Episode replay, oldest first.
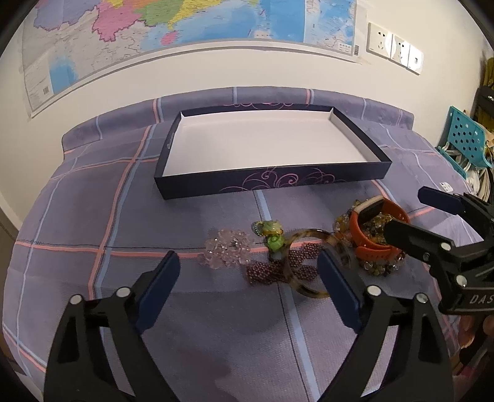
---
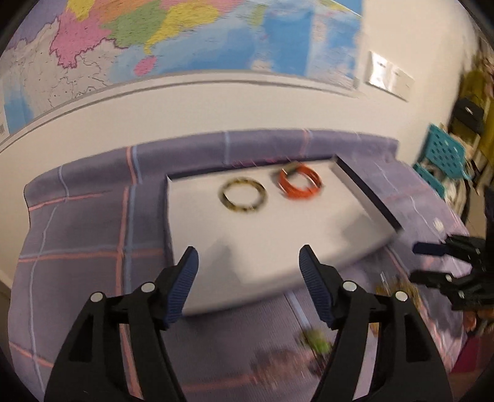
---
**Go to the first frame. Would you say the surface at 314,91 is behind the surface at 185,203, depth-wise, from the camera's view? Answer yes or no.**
yes

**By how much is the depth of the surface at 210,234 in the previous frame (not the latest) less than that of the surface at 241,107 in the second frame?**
13.6 centimeters

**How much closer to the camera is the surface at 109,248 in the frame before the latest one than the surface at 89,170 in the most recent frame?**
10.1 centimeters

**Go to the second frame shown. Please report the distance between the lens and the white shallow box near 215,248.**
20.4 centimeters

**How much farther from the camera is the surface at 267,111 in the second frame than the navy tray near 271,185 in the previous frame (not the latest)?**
12.0 centimeters

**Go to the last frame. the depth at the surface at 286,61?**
26.2 centimeters

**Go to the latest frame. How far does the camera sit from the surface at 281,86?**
29.8 centimeters

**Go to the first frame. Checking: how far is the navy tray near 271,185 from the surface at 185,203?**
9.5 centimeters

